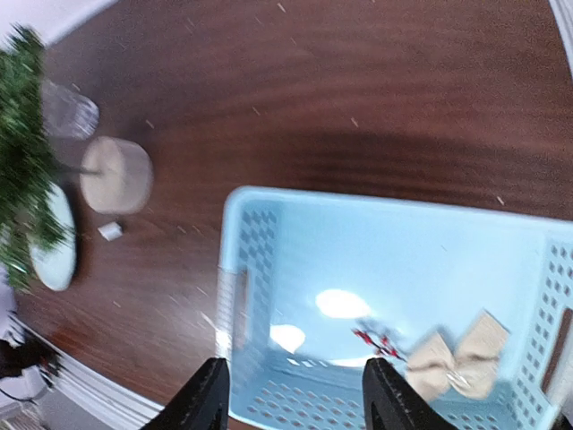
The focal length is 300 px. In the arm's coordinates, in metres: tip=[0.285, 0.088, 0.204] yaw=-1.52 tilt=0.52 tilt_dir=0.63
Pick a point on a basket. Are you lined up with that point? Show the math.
Basket: pixel (269, 269)
Going straight down, the gripper lands at: (356, 272)
Error right in the picture ≈ -0.082 m
Error up in the picture ≈ 0.004 m
Picture right, in the arm's axes = (cos(yaw), sin(yaw)) = (cos(-1.52), sin(-1.52)) = (0.051, -0.999)
Picture up, in the arm's axes = (-sin(yaw), cos(yaw)) = (0.999, 0.051)
Move = error right * picture right + error up * picture up = -0.082 * (0.051, -0.999) + 0.004 * (0.999, 0.051) = (0.000, 0.082) m
Target = tip + move = (0.285, 0.088) + (0.000, 0.082) = (0.285, 0.170) m
Length of the move = sqrt(0.000^2 + 0.082^2) = 0.082 m
Lined up (within 0.02 m)? 0.082 >= 0.02, so no
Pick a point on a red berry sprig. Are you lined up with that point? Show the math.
Red berry sprig: pixel (374, 340)
Going straight down, the gripper lands at: (356, 272)
Error right in the picture ≈ 0.020 m
Error up in the picture ≈ -0.069 m
Picture right, in the arm's axes = (cos(yaw), sin(yaw)) = (cos(-1.52), sin(-1.52)) = (0.051, -0.999)
Picture up, in the arm's axes = (-sin(yaw), cos(yaw)) = (0.999, 0.051)
Move = error right * picture right + error up * picture up = 0.020 * (0.051, -0.999) + (-0.069) * (0.999, 0.051) = (-0.068, -0.023) m
Target = tip + move = (0.285, 0.088) + (-0.068, -0.023) = (0.217, 0.065) m
Length of the move = sqrt((-0.068)^2 + (-0.023)^2) = 0.072 m
Lined up (within 0.02 m)? 0.072 >= 0.02, so no
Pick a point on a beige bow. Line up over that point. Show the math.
Beige bow: pixel (457, 358)
Going straight down, the gripper lands at: (356, 272)
Error right in the picture ≈ 0.103 m
Error up in the picture ≈ -0.087 m
Picture right, in the arm's axes = (cos(yaw), sin(yaw)) = (cos(-1.52), sin(-1.52)) = (0.051, -0.999)
Picture up, in the arm's axes = (-sin(yaw), cos(yaw)) = (0.999, 0.051)
Move = error right * picture right + error up * picture up = 0.103 * (0.051, -0.999) + (-0.087) * (0.999, 0.051) = (-0.082, -0.107) m
Target = tip + move = (0.285, 0.088) + (-0.082, -0.107) = (0.203, -0.019) m
Length of the move = sqrt((-0.082)^2 + (-0.107)^2) = 0.135 m
Already lined up (within 0.02 m)? 0.135 >= 0.02, so no
